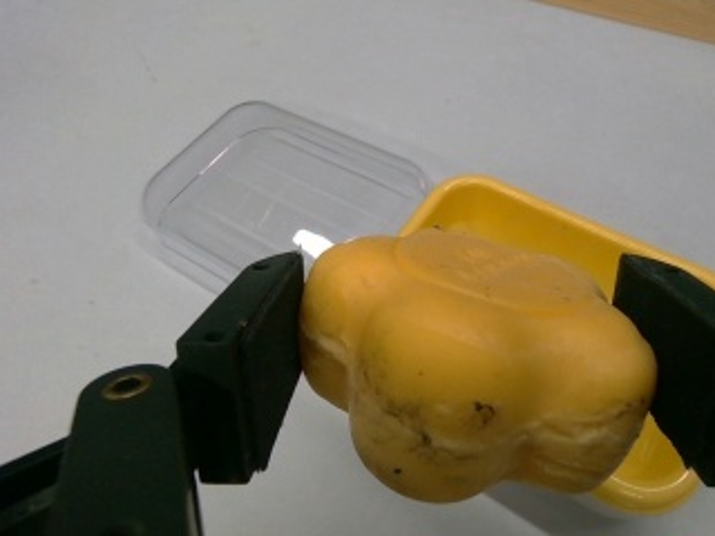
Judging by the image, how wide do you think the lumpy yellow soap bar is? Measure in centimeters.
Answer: 5.9
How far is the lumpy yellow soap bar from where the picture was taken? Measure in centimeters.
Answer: 6.8
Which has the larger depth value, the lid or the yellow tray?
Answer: lid
